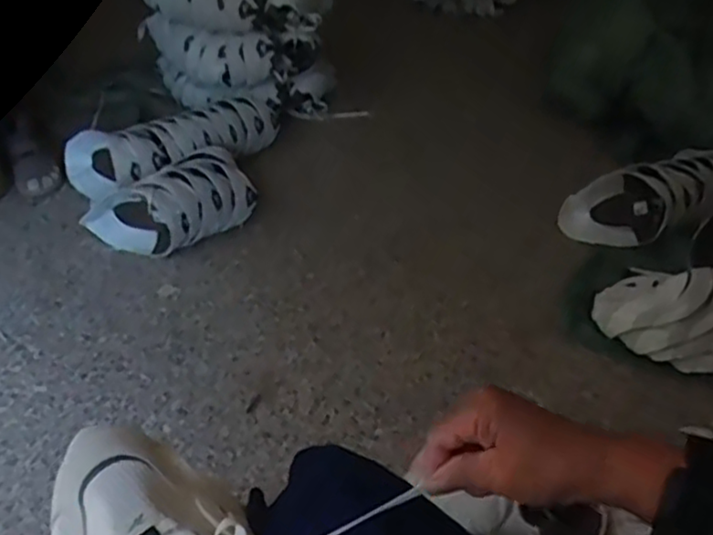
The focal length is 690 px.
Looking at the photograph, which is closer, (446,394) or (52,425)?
(52,425)

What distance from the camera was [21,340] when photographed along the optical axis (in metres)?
1.173

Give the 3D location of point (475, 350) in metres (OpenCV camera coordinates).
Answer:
(0.204, 0.142, 1.182)

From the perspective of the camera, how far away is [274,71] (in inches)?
68.89

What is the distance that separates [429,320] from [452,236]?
19.6 cm

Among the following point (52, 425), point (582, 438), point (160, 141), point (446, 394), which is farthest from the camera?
point (160, 141)

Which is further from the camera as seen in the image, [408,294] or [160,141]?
[160,141]

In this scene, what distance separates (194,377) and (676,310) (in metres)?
0.795

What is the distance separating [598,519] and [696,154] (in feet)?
4.880

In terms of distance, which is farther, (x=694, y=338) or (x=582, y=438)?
(x=694, y=338)

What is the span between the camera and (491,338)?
119.9 cm

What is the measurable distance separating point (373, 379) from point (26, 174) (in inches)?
37.54

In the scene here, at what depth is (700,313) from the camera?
1120 mm

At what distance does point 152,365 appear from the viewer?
3.723 feet

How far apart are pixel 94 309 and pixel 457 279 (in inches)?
26.56

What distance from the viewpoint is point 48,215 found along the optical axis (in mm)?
1471

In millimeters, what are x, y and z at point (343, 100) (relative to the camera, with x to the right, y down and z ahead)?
(-36, -465, 1918)

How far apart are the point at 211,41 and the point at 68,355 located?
35.03 inches

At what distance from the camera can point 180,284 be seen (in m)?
1.310

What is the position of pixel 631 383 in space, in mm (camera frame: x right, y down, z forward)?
(455, 193, 1140)

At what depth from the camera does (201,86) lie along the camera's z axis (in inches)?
69.39

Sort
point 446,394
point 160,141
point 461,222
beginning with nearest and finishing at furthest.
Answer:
point 446,394 < point 461,222 < point 160,141

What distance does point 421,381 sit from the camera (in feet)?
3.782
